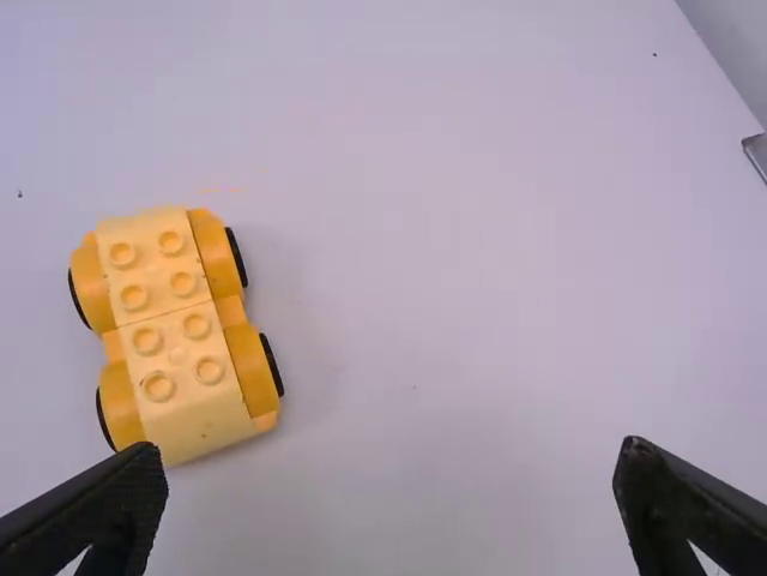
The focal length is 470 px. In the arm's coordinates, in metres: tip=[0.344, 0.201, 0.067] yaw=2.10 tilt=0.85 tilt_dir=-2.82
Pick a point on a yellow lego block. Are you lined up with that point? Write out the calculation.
Yellow lego block: pixel (148, 251)
Where the gripper would land if lowered straight down: (331, 472)
Offset right in the picture: about -0.071 m
Offset up in the picture: about 0.071 m
Picture right, in the arm's axes = (cos(yaw), sin(yaw)) = (cos(2.10), sin(2.10)) = (-0.505, 0.863)
Picture up, in the arm's axes = (-sin(yaw), cos(yaw)) = (-0.863, -0.505)
Move = offset right * picture right + offset up * picture up = -0.071 * (-0.505, 0.863) + 0.071 * (-0.863, -0.505) = (-0.025, -0.097) m
Target = tip + move = (0.344, 0.201) + (-0.025, -0.097) = (0.319, 0.104) m
Length of the move = sqrt((-0.025)^2 + (-0.097)^2) = 0.100 m
Lined up (within 0.02 m)? 0.100 >= 0.02, so no
